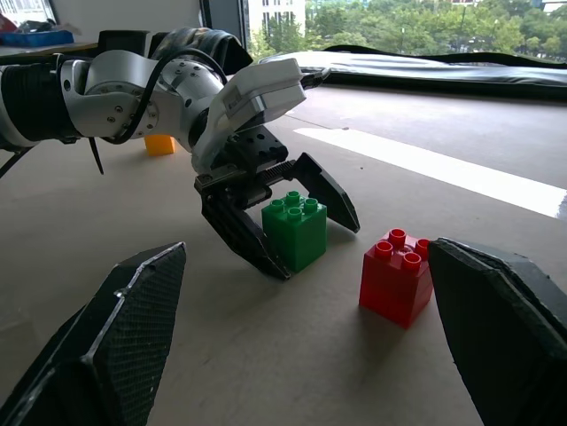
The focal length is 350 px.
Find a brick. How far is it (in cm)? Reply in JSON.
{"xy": [294, 219], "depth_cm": 21.3}
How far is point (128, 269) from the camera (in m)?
0.075
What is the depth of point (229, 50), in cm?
101.9
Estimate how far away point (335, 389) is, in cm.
15.8
